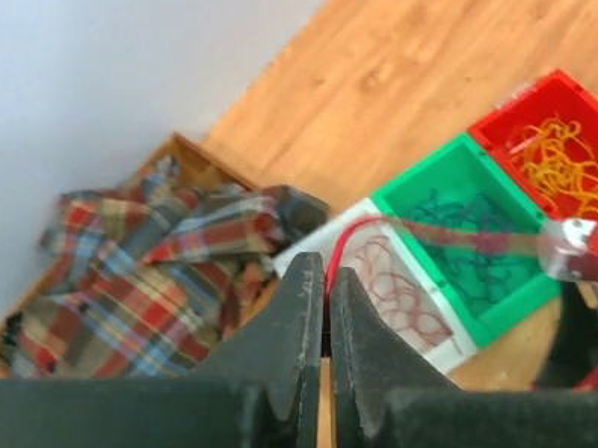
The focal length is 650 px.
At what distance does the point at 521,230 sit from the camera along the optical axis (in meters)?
0.641

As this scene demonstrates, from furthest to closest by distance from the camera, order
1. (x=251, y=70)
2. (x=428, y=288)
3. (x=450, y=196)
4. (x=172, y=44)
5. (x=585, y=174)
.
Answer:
(x=251, y=70), (x=172, y=44), (x=450, y=196), (x=585, y=174), (x=428, y=288)

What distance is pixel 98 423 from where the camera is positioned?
0.034 meters

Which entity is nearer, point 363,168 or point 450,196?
point 450,196

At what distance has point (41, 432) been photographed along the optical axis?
0.034 meters

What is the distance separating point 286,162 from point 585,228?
0.450m

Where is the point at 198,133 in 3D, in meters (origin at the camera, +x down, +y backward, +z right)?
(-0.122, -0.878, -0.134)

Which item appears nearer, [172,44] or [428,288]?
[428,288]

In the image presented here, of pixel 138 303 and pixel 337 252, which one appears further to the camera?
pixel 337 252

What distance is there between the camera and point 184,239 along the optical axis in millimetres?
629

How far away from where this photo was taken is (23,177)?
28.35 inches

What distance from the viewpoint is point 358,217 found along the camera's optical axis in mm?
666

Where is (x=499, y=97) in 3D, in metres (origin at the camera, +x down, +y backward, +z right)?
(-0.152, -0.762, 0.239)

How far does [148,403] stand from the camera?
0.035 metres

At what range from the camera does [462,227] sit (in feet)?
2.277

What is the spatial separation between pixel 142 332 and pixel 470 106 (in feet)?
1.487

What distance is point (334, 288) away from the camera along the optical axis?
0.125 m

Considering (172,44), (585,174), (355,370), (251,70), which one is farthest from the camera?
(251,70)

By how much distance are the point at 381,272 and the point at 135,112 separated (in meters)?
0.359

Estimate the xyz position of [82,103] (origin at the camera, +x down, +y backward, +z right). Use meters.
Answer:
(-0.134, -0.726, -0.239)

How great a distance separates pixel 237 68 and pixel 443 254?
0.379 m

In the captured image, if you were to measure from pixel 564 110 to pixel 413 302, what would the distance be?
0.264 meters

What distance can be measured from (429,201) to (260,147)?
25.0 centimetres
